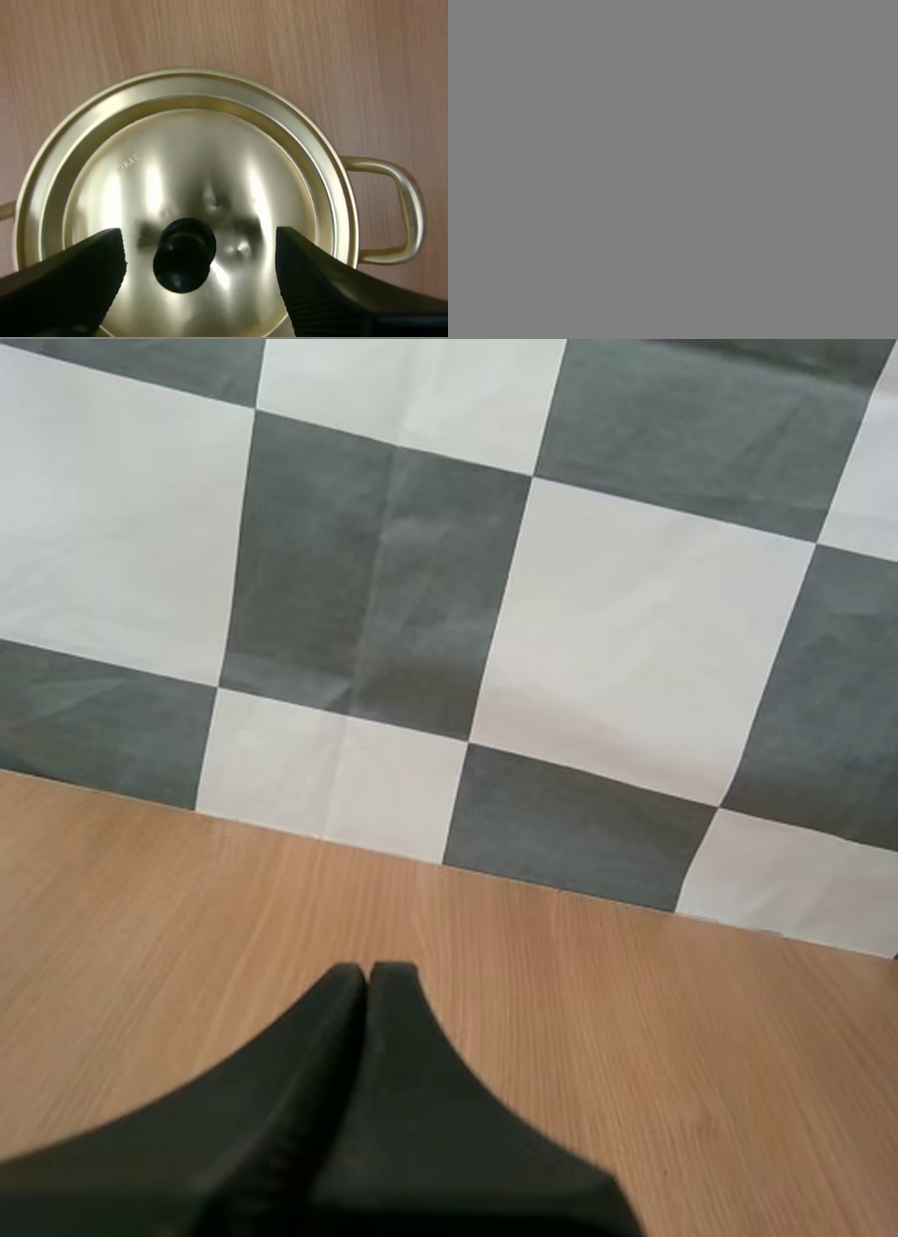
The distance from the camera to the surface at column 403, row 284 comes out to 22 centimetres.
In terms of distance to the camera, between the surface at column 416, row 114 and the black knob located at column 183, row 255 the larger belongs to the surface at column 416, row 114.
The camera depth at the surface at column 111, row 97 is 13 centimetres.
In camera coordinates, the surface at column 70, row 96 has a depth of 20 centimetres.
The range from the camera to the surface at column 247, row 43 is 21 centimetres.
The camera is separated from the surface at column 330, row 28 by 21 centimetres.
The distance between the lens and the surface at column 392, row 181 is 21 centimetres.
